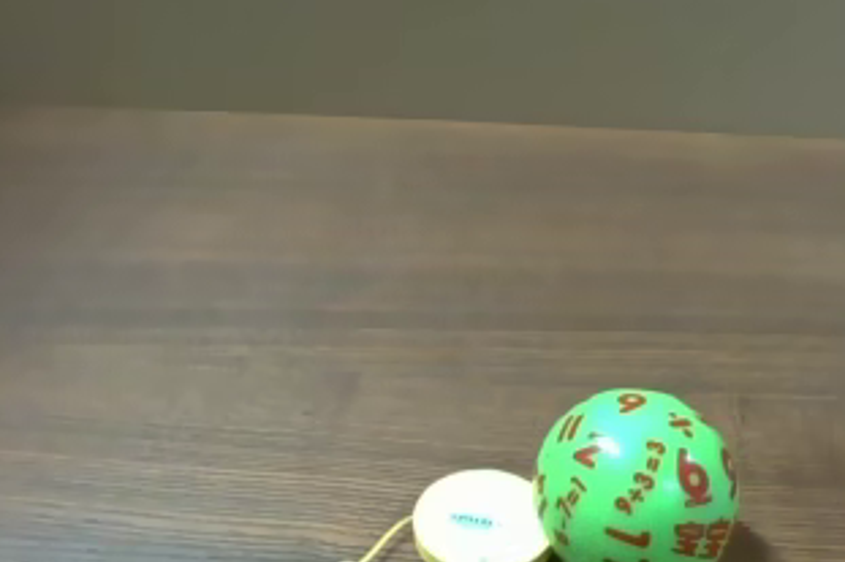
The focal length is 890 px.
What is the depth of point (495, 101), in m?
0.619
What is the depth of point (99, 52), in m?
0.622
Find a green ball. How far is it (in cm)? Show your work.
Pixel: (637, 476)
Opposite edges: (536, 491), (734, 491)
Size in the image = 734 - 536 = 198 px
Actual size ≈ 6.1 cm
Depth = focal length · actual size / size in the image = 890 · 6.1 / 198 = 27.4 cm
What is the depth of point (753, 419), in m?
0.372
